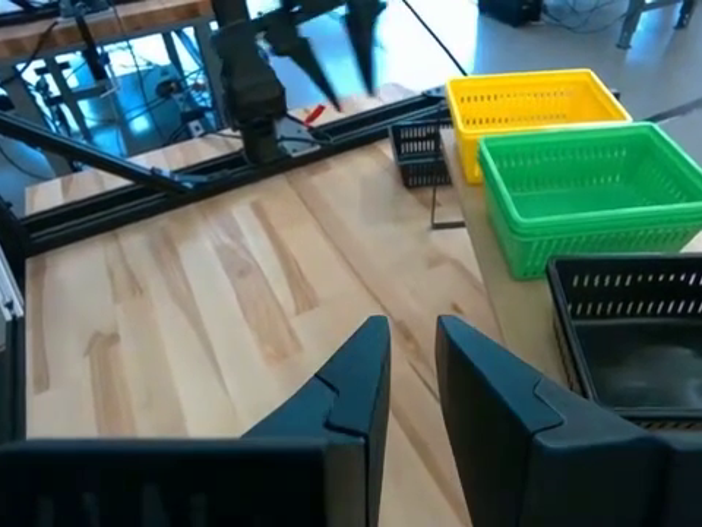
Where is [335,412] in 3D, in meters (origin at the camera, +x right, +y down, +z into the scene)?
(-0.002, 0.020, 0.065)

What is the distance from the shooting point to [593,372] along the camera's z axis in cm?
29.2

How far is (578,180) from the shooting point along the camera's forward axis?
0.41 meters

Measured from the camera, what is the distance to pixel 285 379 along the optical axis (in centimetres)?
49.7

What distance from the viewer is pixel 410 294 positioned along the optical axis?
1.845ft

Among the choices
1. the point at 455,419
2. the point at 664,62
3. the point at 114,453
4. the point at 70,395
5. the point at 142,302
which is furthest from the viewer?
the point at 664,62

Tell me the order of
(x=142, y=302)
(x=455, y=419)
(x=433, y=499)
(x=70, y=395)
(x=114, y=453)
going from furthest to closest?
(x=142, y=302) > (x=70, y=395) > (x=433, y=499) > (x=455, y=419) > (x=114, y=453)

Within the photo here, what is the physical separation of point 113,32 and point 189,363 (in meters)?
1.31

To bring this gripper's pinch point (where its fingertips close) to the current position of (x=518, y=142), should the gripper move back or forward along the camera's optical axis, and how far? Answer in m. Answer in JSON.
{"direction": "forward", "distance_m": 0.276}

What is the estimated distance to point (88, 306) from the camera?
0.60 meters

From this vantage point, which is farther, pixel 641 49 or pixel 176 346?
pixel 641 49

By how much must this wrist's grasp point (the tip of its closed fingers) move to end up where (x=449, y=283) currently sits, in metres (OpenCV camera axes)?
(0.102, 0.005, 0.459)

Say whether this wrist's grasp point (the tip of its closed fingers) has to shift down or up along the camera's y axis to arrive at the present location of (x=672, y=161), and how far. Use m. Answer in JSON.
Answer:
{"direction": "up", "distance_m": 0.098}

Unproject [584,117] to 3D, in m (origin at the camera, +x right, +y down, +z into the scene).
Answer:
(0.248, -0.155, 0.494)

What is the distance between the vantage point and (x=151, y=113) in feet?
7.70

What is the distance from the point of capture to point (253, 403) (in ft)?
1.58

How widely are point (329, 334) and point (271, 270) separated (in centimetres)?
13.2

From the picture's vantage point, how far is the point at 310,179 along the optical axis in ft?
2.45

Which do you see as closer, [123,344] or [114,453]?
[114,453]

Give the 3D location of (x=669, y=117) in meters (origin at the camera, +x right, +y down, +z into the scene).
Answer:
(1.697, -0.776, 2.443)

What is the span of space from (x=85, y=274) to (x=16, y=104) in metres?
1.21

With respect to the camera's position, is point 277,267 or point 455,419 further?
point 277,267

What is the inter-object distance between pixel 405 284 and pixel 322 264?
0.11 m

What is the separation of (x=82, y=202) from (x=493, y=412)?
0.79 meters

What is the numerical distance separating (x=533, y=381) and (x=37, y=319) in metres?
0.66

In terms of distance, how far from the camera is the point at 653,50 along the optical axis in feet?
9.96

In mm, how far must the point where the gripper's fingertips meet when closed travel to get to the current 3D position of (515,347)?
242
